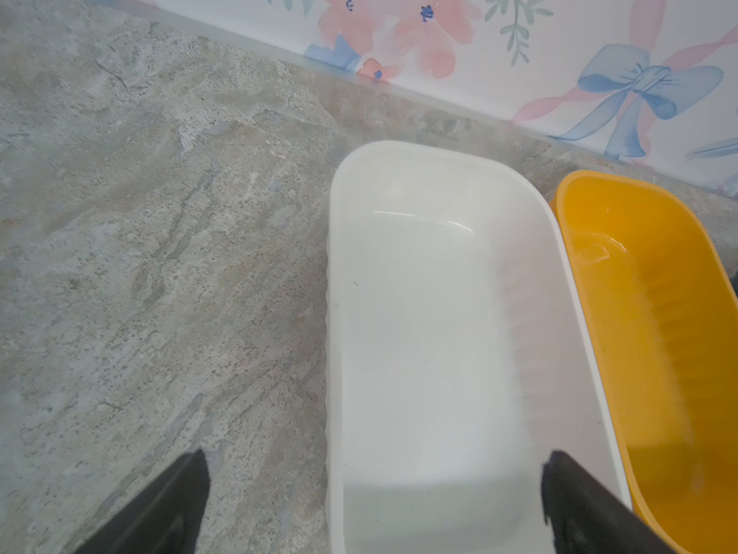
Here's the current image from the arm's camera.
- Sliding the camera sideways to centre the yellow-orange tub at (718, 475), which way should it move, right or left?
= right
- If the goal is to get the yellow-orange tub at (718, 475) nearer the photo's vertical midline, should I tap its left or right side?
= right
